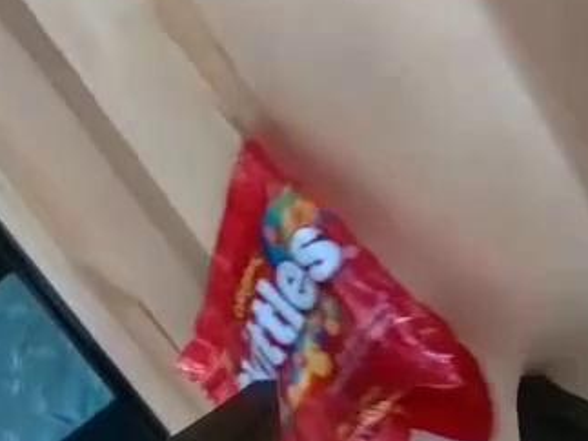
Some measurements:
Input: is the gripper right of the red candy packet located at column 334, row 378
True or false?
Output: True
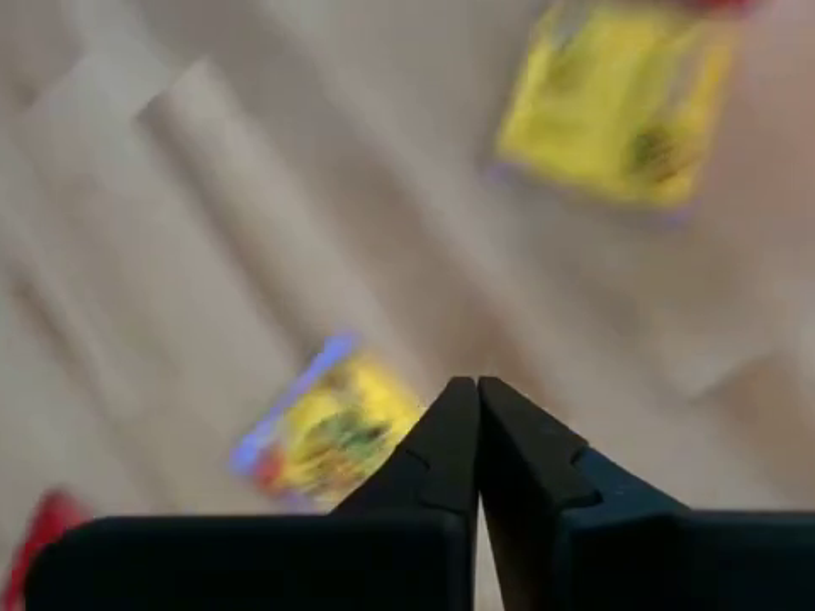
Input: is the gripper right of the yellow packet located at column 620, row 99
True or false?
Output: False
